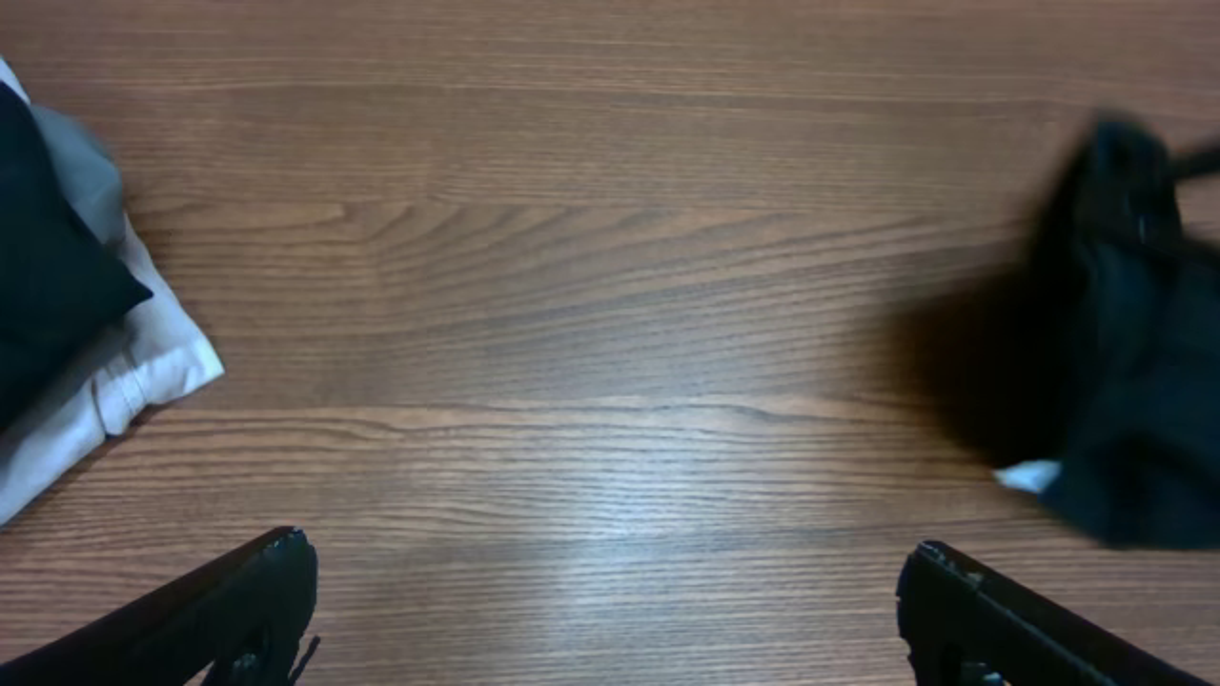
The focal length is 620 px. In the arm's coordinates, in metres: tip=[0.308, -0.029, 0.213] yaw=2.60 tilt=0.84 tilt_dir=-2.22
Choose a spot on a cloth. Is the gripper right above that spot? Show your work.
Cloth: pixel (149, 361)
Going straight down, the gripper lands at: (553, 581)
Gap right in the image ≈ -0.195 m
Gap up in the image ≈ 0.094 m
Image right, in the arm's axes = (cos(yaw), sin(yaw)) = (cos(2.60), sin(2.60)) = (-0.857, 0.516)
Image up, in the arm's axes = (-sin(yaw), cos(yaw)) = (-0.516, -0.857)
Move = gap right · image right + gap up · image up = -0.195 · (-0.857, 0.516) + 0.094 · (-0.516, -0.857) = (0.119, -0.181) m
Target = tip + move = (0.308, -0.029) + (0.119, -0.181) = (0.427, -0.210) m
Distance to move = √(0.119² + (-0.181)²) = 0.217 m
Lined up (within 0.02 m)? 0.217 ≥ 0.02, so no
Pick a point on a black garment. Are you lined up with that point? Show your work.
Black garment: pixel (1119, 315)
Going straight down, the gripper lands at: (553, 581)
Gap right in the image ≈ 0.213 m
Gap up in the image ≈ 0.099 m
Image right, in the arm's axes = (cos(yaw), sin(yaw)) = (cos(2.60), sin(2.60)) = (-0.857, 0.516)
Image up, in the arm's axes = (-sin(yaw), cos(yaw)) = (-0.516, -0.857)
Move = gap right · image right + gap up · image up = 0.213 · (-0.857, 0.516) + 0.099 · (-0.516, -0.857) = (-0.234, 0.025) m
Target = tip + move = (0.308, -0.029) + (-0.234, 0.025) = (0.074, -0.004) m
Distance to move = √((-0.234)² + 0.025²) = 0.235 m
Lined up (within 0.02 m)? 0.235 ≥ 0.02, so no
